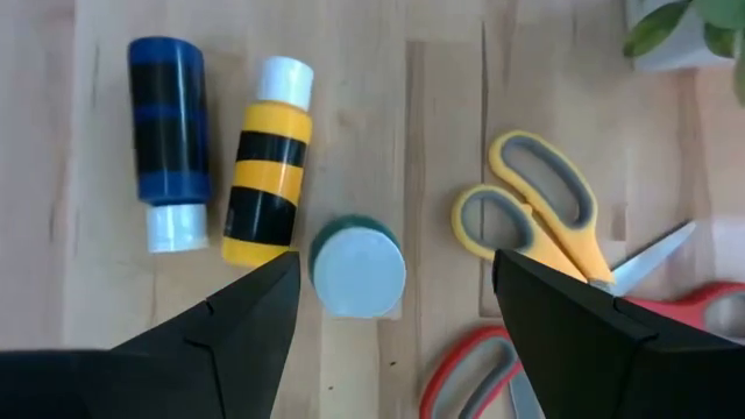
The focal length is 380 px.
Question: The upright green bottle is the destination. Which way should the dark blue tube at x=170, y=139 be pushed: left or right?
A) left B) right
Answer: B

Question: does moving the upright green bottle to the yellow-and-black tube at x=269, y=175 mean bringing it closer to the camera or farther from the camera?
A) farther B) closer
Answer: A

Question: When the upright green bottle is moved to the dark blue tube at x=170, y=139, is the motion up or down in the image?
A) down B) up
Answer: B

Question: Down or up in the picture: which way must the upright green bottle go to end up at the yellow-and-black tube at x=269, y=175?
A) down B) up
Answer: B

